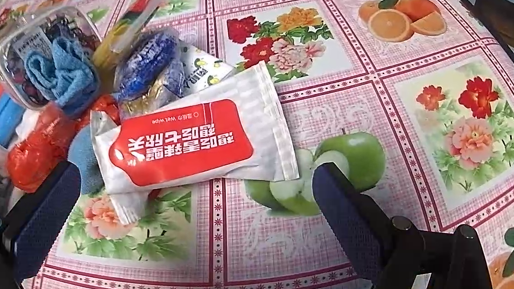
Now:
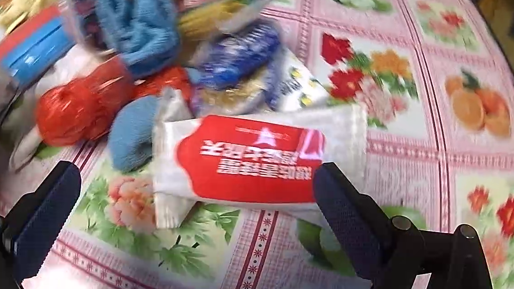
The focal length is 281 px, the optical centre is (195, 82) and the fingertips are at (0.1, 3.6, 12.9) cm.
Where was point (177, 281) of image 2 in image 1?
[158, 267]
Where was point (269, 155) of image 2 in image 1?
[187, 134]
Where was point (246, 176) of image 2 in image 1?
[172, 156]
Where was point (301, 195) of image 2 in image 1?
[229, 157]
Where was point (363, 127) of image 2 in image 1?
[271, 81]
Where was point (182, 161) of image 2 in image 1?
[116, 162]
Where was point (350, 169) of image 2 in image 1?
[271, 119]
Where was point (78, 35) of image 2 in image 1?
[24, 100]
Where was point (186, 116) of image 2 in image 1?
[111, 127]
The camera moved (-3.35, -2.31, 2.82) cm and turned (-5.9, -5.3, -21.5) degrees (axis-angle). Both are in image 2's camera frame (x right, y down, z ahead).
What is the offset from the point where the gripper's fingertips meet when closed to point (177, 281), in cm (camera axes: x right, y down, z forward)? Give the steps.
Same point in image 1: (158, 267)
Lens distortion: too large to triangulate
Estimated depth ~ 11.7 cm
Right of the camera ~ -0.9 cm
Down from the camera ~ 10.1 cm
From the fingertips = (right, down, depth) - fingertips = (-0.9, 10.1, 11.7) - (0.1, 3.6, 12.9) = (-1.0, 6.5, -1.2) cm
Between the fingers? no
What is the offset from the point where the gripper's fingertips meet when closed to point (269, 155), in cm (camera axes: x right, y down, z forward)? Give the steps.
Same point in image 1: (187, 134)
Lens distortion: small
Without the rotation = (187, 134) rotated by (5.9, 5.3, 21.5) degrees = (199, 103)
Shift in x = 199 - 269 = -70 px
Pixels from centre = 199 - 195 = 4 px
Depth = (focal length * move right - pixels from centre * move ahead) / shift = (281 * (-3.35) - 4 * 2.82) / (-70) = (-941.35 - 11.28) / (-70) = -952.63 / (-70) = 13.6 cm
Right of the camera ~ 3.8 cm
Down from the camera ~ 3.7 cm
From the fingertips = (right, down, depth) - fingertips = (3.8, 3.7, 13.6) - (0.1, 3.6, 12.9) = (3.7, 0.1, 0.7) cm
Between the fingers? maybe
